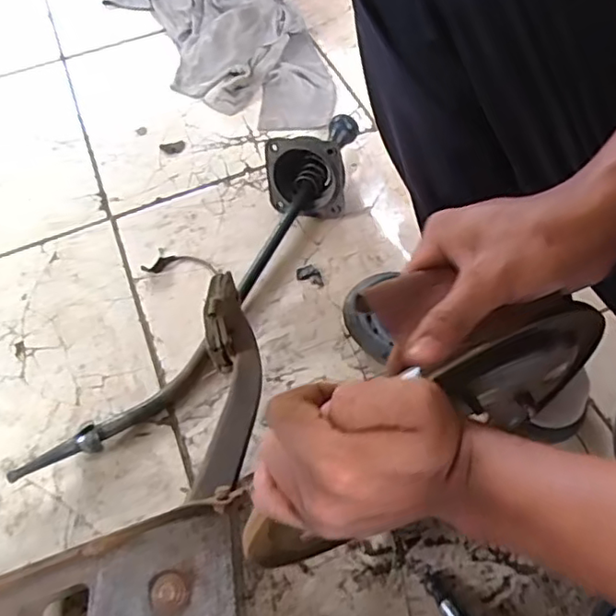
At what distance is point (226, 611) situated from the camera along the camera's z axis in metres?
0.507

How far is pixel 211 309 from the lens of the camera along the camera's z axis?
0.591m

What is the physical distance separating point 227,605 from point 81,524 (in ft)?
0.590

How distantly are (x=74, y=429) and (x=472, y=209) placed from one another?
0.490 metres

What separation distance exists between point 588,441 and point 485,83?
0.390m

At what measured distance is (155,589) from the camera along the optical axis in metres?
0.513

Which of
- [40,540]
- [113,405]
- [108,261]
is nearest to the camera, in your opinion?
[40,540]

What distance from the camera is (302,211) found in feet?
2.569

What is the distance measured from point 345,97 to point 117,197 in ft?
1.222

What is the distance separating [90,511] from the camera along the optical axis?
61.0cm

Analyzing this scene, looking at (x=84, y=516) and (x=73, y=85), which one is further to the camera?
(x=73, y=85)

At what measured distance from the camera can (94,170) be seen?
2.806ft

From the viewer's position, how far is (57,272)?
2.522 feet

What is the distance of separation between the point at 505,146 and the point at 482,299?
6.58 inches

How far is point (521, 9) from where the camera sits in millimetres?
389

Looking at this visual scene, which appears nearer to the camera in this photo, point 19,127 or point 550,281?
point 550,281

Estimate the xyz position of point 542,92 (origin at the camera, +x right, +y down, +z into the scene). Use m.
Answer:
(0.167, -0.154, 0.409)

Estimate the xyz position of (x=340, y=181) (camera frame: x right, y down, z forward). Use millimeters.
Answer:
(41, -162, 752)

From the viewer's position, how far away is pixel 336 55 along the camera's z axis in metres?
0.956

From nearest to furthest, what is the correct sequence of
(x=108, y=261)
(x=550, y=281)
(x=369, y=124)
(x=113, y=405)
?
(x=550, y=281) < (x=113, y=405) < (x=108, y=261) < (x=369, y=124)

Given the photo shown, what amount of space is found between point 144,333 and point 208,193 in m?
0.223

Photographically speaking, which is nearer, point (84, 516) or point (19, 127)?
point (84, 516)

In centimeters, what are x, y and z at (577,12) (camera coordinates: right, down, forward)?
(18.5, -20.2, 38.6)
